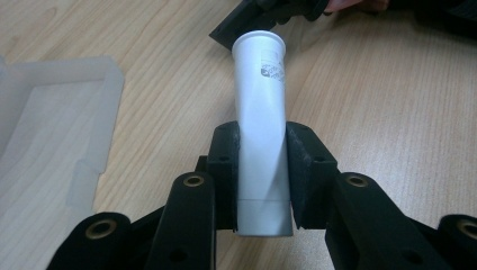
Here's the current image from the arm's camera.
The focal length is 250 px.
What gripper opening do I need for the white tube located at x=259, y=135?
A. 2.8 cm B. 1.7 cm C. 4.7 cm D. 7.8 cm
B.
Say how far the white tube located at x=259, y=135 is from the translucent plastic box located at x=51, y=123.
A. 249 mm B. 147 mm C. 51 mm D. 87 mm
B.
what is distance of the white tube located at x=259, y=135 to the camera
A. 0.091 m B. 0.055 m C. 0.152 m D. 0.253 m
A.
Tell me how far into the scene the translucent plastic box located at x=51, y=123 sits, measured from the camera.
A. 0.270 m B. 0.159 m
B.
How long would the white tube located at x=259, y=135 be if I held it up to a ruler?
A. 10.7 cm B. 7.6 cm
B.
